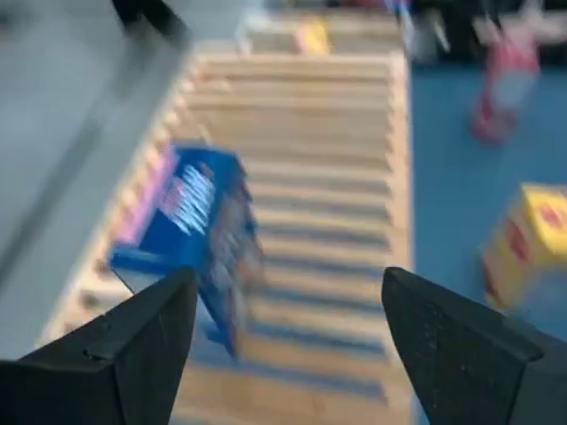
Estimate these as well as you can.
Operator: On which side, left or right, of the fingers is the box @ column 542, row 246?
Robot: The box @ column 542, row 246? right.
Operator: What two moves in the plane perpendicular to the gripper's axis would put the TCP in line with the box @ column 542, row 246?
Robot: Move 0.233 m right and 0.078 m down.
